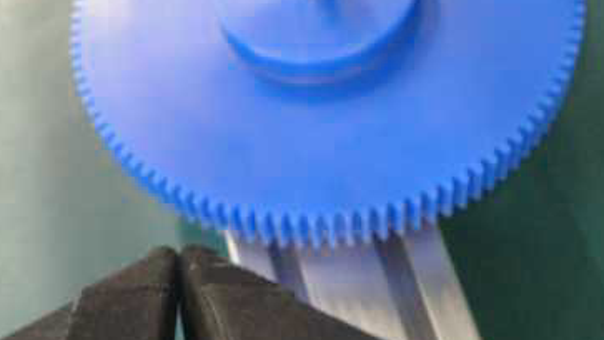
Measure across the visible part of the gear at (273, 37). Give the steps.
Physical size ≈ 13.7 cm
Opposite edges: (72, 37), (581, 37)
Size in the image = 581 − 72 = 509 px
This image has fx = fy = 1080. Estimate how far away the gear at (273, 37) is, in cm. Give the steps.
Depth = focal length × physical size / size in the image = 1080 × 13.7 / 509 = 29.1 cm
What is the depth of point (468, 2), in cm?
28.8
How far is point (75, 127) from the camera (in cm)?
37.3
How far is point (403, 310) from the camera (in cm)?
29.8
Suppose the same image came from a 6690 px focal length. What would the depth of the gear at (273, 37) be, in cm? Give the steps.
Depth = focal length × physical size / size in the image = 6690 × 13.7 / 509 = 180.1 cm
